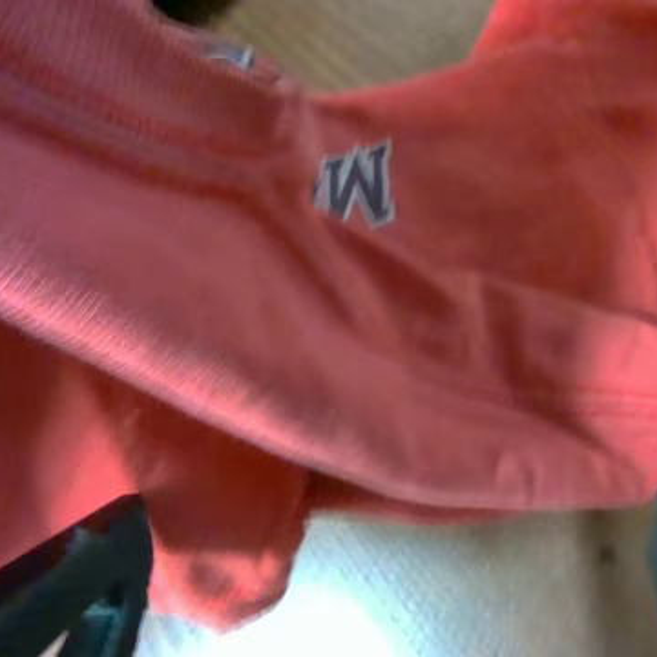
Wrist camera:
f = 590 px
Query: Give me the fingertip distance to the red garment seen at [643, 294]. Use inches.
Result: 5.0
